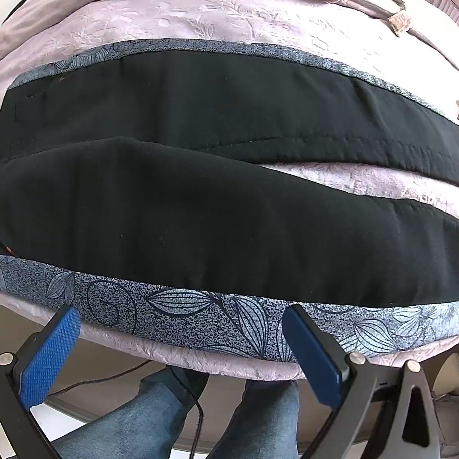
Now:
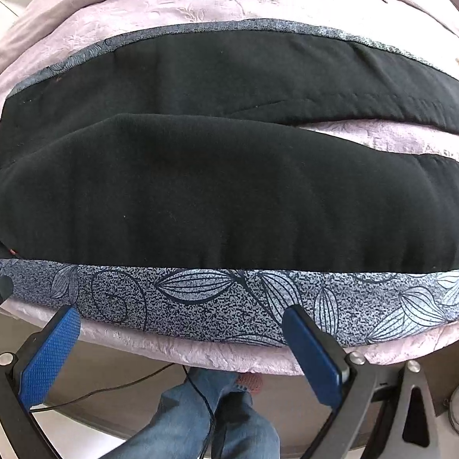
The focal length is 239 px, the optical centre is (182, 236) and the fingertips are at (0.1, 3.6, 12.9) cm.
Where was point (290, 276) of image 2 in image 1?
[260, 302]
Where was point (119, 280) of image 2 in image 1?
[113, 290]
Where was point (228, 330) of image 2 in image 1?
[204, 340]
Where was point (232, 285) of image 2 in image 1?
[210, 305]
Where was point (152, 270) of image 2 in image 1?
[143, 286]
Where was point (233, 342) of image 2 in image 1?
[207, 350]
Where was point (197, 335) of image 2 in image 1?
[178, 342]
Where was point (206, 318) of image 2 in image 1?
[187, 329]
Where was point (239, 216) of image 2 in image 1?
[221, 247]
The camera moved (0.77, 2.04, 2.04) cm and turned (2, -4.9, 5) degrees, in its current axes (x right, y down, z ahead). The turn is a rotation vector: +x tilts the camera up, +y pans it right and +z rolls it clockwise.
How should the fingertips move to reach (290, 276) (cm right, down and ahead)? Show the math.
In image 1: (260, 302)
Lens distortion: significant, but it mostly cancels in the depth
With the camera's turn undone = (260, 302) rotated by (-2, 4.9, -5) degrees = (290, 305)
Disparity in y = 305 - 276 = 29 px
Pixels from centre = 305 - 236 = 69 px
Depth = (focal length · move down - pixels from centre · move ahead) / disparity = (239 · 2.04 - 69 · 2.04) / 29 = (487.56 - 140.76) / 29 = 346.8 / 29 = 12.0 cm
Right of the camera ≈ 5.9 cm
Down from the camera ≈ 2.2 cm
Offset = (right, down, depth) - fingertips = (5.9, 2.2, 12.0) - (0.1, 3.6, 12.9) = (5.8, -1.4, -0.9) cm
Between the fingers? no
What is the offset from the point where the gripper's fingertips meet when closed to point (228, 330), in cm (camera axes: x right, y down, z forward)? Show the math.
In image 1: (204, 340)
Lens distortion: too large to triangulate
Depth ≈ 12.1 cm
Right of the camera ≈ 2.5 cm
Down from the camera ≈ 5.1 cm
Offset = (right, down, depth) - fingertips = (2.5, 5.1, 12.1) - (0.1, 3.6, 12.9) = (2.4, 1.5, -0.8) cm
Between the fingers? maybe
